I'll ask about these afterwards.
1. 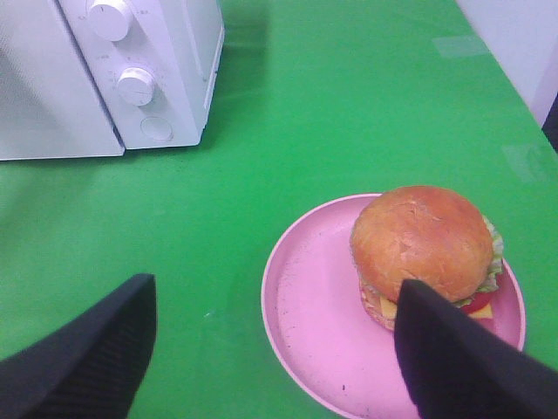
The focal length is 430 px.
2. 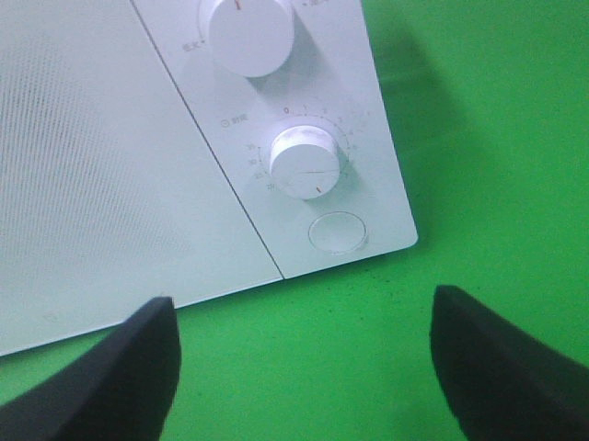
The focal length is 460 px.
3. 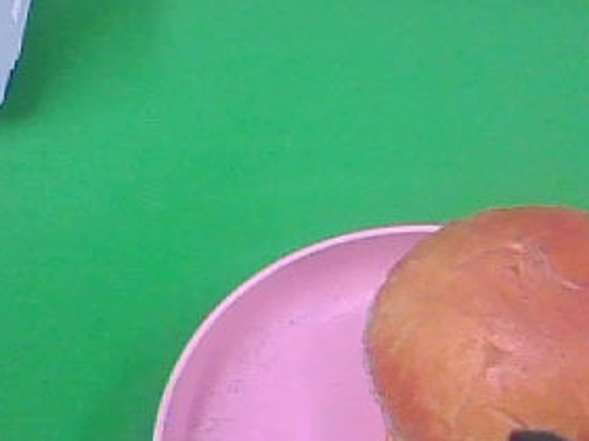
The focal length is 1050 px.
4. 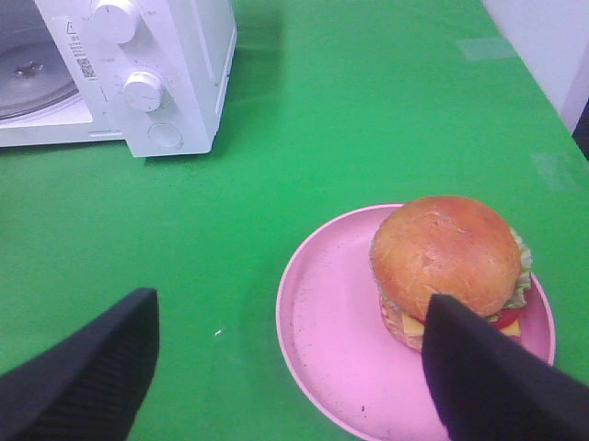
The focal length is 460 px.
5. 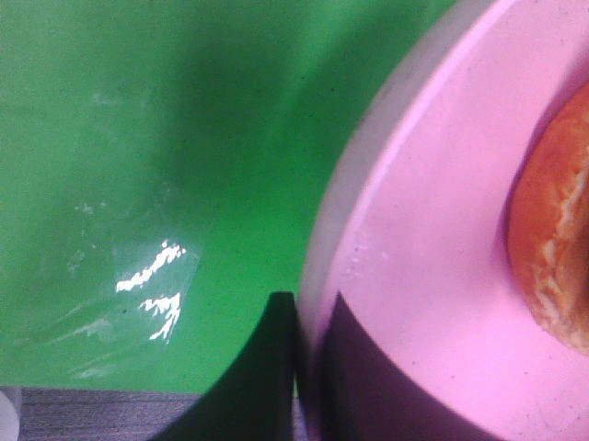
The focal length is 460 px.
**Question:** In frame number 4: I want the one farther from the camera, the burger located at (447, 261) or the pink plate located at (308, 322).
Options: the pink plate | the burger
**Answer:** the pink plate

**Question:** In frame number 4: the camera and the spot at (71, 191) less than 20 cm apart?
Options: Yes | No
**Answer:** No

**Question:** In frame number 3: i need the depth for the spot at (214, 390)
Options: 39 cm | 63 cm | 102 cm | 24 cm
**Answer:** 39 cm

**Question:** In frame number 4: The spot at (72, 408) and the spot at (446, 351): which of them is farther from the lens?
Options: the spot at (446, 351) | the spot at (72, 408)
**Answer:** the spot at (446, 351)

